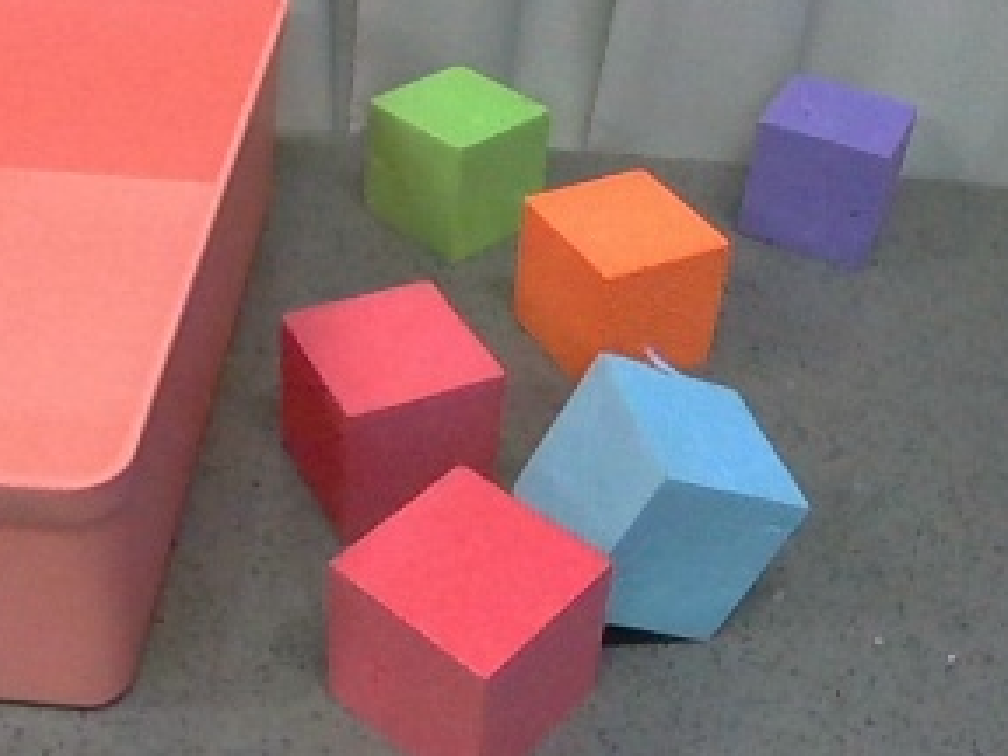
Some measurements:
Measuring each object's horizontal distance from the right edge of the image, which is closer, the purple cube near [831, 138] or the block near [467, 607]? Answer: the purple cube
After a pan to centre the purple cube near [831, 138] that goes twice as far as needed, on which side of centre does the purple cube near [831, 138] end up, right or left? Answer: left
